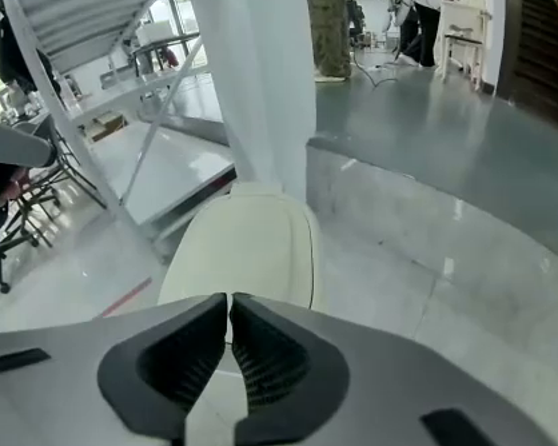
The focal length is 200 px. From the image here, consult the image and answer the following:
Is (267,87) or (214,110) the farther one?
(214,110)

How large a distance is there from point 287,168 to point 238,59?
1.223 feet

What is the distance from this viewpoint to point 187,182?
791 mm

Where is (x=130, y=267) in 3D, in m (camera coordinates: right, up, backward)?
(-0.662, -0.231, -0.760)

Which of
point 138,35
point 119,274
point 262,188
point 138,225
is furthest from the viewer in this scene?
point 138,35

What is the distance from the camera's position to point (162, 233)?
0.716 m

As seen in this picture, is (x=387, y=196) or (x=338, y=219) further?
(x=338, y=219)

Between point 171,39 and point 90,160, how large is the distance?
2584 mm

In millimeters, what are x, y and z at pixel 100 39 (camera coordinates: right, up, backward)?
(-1115, 1189, -632)

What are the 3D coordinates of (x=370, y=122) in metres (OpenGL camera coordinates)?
(0.409, 0.413, -0.786)

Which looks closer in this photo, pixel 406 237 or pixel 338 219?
pixel 406 237

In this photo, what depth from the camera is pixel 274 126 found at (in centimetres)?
51.8

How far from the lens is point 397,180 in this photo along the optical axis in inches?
22.04

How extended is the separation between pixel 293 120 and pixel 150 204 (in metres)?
0.635

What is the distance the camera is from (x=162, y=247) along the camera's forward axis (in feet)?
2.402

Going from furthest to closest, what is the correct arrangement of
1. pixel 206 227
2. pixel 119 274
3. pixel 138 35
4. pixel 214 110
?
pixel 138 35, pixel 214 110, pixel 119 274, pixel 206 227

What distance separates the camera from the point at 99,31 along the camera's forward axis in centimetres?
52.3

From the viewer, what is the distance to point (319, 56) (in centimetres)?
124.2

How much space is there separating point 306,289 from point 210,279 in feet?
0.397

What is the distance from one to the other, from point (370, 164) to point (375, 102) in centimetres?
66.5

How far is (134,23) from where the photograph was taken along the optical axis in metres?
0.652

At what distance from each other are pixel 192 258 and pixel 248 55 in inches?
18.05

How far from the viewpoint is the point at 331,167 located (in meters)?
0.678
